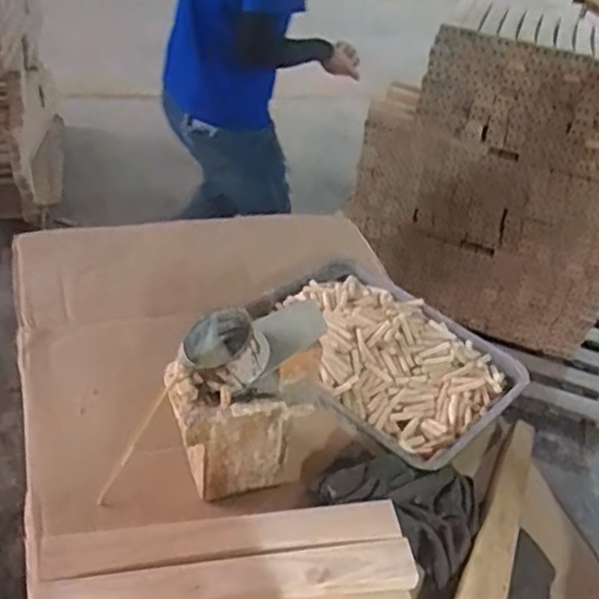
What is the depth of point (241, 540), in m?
0.713
